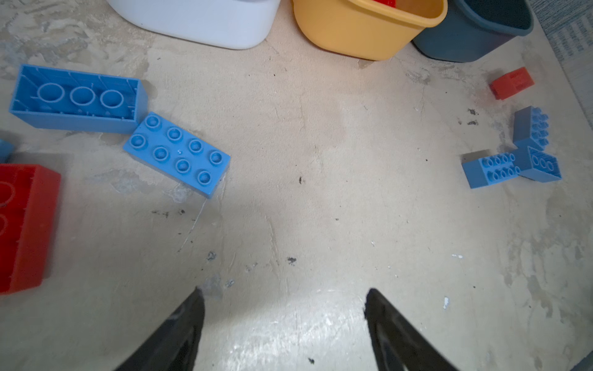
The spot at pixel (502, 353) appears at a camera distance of 213mm.
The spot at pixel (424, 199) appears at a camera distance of 231mm.
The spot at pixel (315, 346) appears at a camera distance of 161mm.
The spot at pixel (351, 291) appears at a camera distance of 180mm.
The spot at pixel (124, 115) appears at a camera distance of 150mm.
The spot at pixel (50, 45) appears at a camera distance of 157mm.
